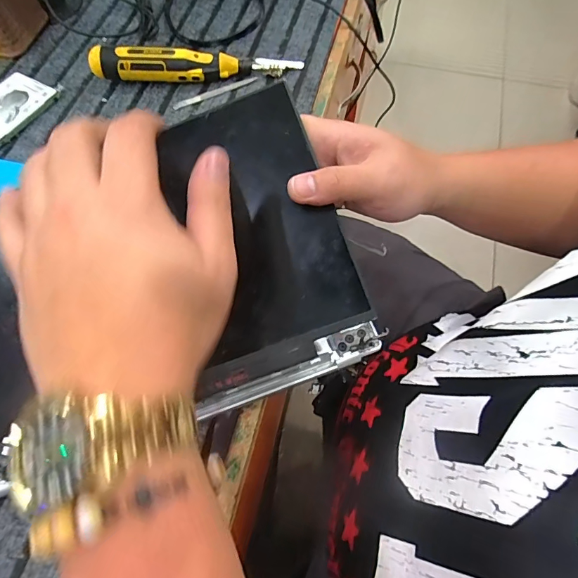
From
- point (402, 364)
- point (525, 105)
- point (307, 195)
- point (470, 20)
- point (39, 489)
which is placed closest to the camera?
point (39, 489)

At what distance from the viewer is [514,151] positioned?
13.22 inches

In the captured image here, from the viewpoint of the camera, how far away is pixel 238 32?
1.655 ft

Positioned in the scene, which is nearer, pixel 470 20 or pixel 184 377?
pixel 184 377

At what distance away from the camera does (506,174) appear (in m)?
0.318

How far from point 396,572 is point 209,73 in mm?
493

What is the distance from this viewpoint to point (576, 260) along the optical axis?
28.1 centimetres

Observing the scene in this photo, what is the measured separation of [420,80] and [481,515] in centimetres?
171.0

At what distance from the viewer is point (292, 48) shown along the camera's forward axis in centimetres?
48.7

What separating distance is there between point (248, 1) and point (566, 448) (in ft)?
1.910

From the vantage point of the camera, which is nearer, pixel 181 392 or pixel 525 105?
pixel 181 392

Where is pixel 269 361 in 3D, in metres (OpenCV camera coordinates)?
(-0.014, 0.050, 0.295)

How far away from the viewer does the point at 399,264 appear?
1.792 feet

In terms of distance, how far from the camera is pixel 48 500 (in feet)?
0.501

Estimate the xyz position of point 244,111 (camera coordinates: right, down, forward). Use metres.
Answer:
(-0.033, -0.131, 0.294)

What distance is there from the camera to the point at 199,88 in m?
0.462

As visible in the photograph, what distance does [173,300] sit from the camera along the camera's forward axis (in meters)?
0.175

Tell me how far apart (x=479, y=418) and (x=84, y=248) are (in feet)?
0.864

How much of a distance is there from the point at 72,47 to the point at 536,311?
1.894 ft

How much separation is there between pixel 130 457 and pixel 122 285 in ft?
0.214

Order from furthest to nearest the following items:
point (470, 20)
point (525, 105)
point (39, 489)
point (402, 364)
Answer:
1. point (470, 20)
2. point (525, 105)
3. point (402, 364)
4. point (39, 489)

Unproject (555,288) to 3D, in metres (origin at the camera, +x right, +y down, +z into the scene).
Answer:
(0.175, -0.001, 0.274)

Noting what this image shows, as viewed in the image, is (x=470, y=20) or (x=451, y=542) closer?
(x=451, y=542)
